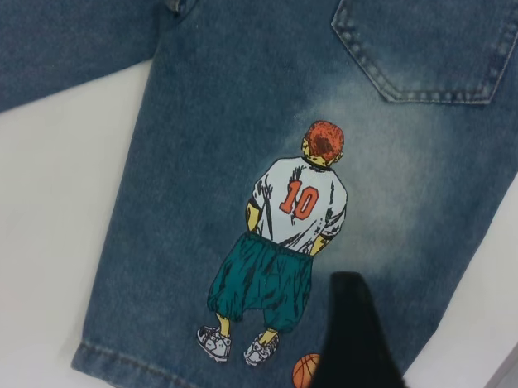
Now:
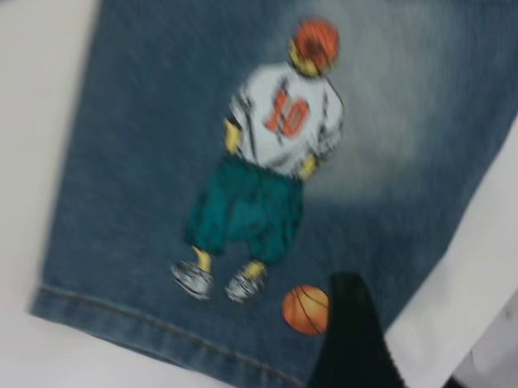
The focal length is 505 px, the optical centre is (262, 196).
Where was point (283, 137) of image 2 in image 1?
[295, 218]
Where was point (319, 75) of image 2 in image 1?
[327, 167]
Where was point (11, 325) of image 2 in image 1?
[53, 379]
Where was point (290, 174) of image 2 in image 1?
[301, 251]
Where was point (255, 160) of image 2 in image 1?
[271, 238]
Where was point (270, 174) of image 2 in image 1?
[284, 251]
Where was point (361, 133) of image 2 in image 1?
[363, 217]
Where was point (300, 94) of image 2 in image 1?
[311, 182]
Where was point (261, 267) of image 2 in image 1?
[274, 335]
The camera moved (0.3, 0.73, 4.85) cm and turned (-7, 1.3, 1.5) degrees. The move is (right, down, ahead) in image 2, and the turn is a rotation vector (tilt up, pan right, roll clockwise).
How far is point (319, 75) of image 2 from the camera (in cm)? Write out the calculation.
Same point in image 1: (327, 167)
Lens distortion: small
Corrected for the turn = (327, 167) rotated by (7, -1.3, -1.5) degrees = (315, 103)
Parallax in y = 103 - 75 = 28 px
Pixels from centre = 103 - 196 = -93 px
Depth = (focal length * move down - pixels from centre * move ahead) / parallax = (505 * 0.73 - (-93) * 4.85) / 28 = (368.65 - (-451.05)) / 28 = 819.7 / 28 = 29.3 cm
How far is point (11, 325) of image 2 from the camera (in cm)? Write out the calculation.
Same point in image 1: (53, 379)
Lens distortion: small
Corrected for the turn = (53, 379) rotated by (7, -1.3, -1.5) degrees = (51, 319)
Parallax in x = 51 - 11 = 40 px
Pixels from centre = 51 - 262 = -211 px
Depth = (focal length * move right - pixels from centre * move ahead) / parallax = (505 * 0.3 - (-211) * 4.85) / 40 = (151.5 - (-1023.35)) / 40 = 1174.85 / 40 = 29.4 cm
